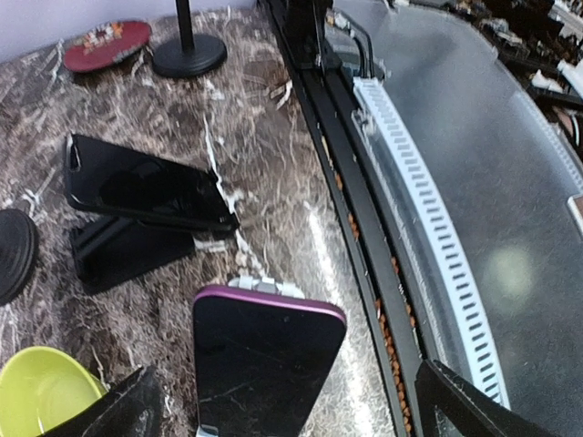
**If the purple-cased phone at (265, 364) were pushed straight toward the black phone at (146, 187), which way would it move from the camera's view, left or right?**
left

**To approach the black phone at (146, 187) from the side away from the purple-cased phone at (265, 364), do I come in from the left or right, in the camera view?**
left

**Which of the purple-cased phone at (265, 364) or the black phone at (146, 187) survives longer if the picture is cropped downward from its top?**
the purple-cased phone

